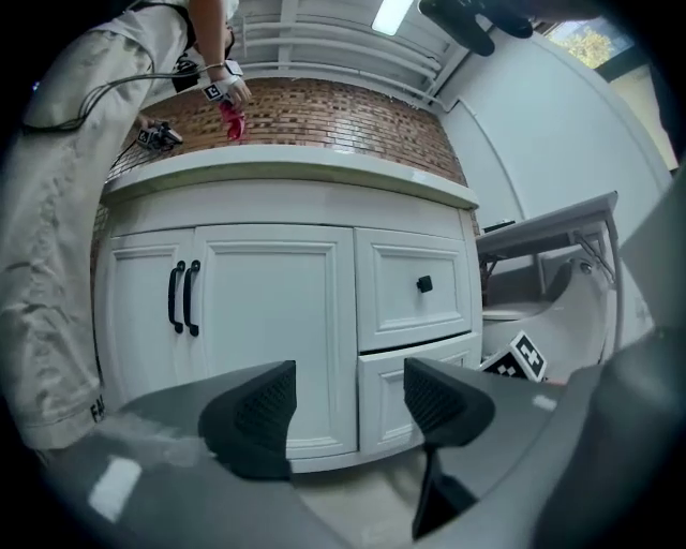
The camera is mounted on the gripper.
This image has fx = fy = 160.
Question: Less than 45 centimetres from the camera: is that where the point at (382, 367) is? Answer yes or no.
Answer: yes

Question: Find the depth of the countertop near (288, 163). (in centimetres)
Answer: 23.5 centimetres

